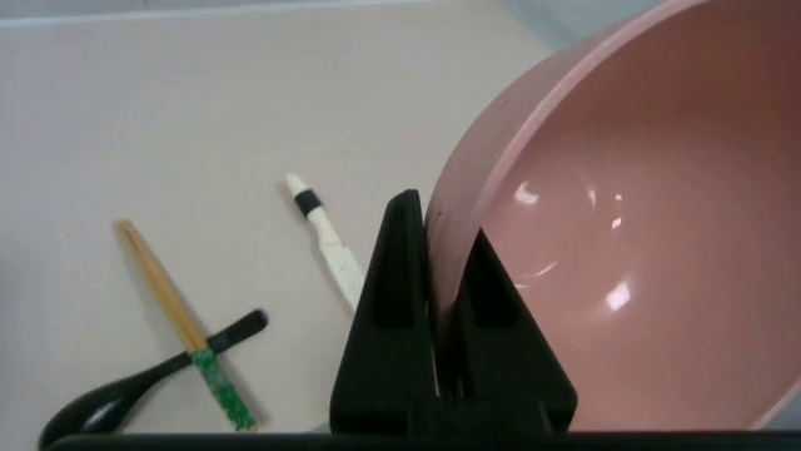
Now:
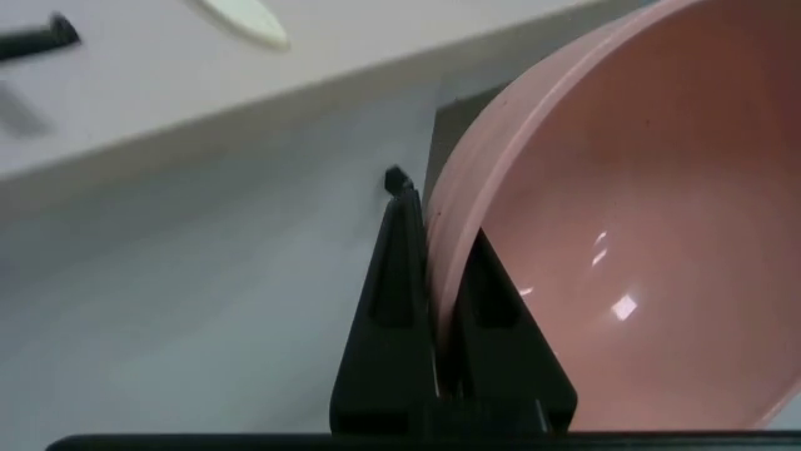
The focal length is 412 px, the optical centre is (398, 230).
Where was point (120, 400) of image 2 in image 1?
out of view
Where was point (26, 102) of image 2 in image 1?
[245, 386]
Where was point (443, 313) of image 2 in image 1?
on the gripper
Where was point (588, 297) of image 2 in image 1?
out of view
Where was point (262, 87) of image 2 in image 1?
hidden
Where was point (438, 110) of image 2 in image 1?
hidden
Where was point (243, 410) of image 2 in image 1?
out of view
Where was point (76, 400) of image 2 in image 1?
out of view
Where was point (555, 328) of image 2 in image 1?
out of view
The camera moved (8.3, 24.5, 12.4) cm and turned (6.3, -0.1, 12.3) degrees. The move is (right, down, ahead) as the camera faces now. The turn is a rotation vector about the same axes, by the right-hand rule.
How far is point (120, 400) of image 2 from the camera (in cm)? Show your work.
In image 1: out of view, so can't triangulate
Depth ≈ 29.2 cm
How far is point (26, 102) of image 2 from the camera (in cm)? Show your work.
In image 1: (245, 386)
Lens distortion: small
Without the rotation = (245, 386) rotated by (-6.3, 0.1, -12.3) degrees = (281, 471)
Disparity in y = 471 - 102 = 369 px
Pixels from centre = 471 - 230 = 241 px
Depth = (focal length × move down - pixels from centre × move ahead) / disparity = (412 × 24.5 - 241 × 12.4) / 369 = (10094 - 2988.4) / 369 = 7105.6 / 369 = 19.3 cm
